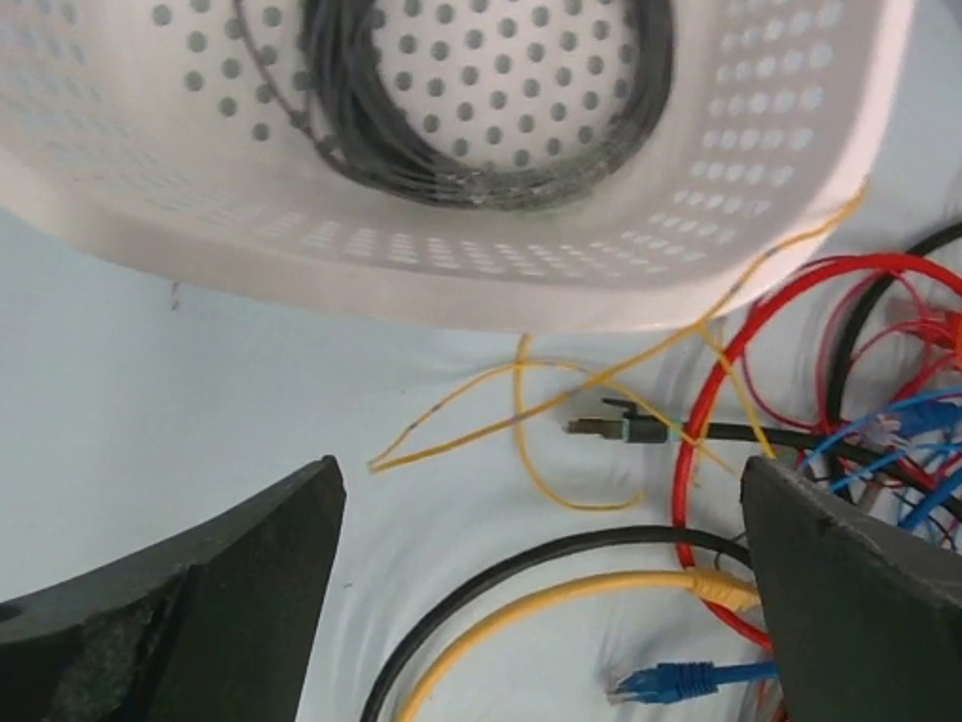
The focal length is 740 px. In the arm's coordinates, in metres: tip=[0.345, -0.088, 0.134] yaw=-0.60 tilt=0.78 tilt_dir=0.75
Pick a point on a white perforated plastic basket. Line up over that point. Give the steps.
White perforated plastic basket: at (101, 99)
Going straight down, the gripper lands at: (473, 399)
Error right in the image ≈ -0.109 m
Error up in the image ≈ 0.095 m
Image right, in the arm's axes = (cos(yaw), sin(yaw)) = (cos(-0.60), sin(-0.60)) = (0.825, -0.565)
Image up, in the arm's axes = (-sin(yaw), cos(yaw)) = (0.565, 0.825)
Move = error right × image right + error up × image up = -0.109 × (0.825, -0.565) + 0.095 × (0.565, 0.825) = (-0.036, 0.140) m
Goal = tip + move = (0.345, -0.088) + (-0.036, 0.140) = (0.309, 0.052) m
Length of the move = √((-0.036)² + 0.140²) = 0.145 m
Lined up to begin with (within 0.02 m)? 0.145 ≥ 0.02, so no
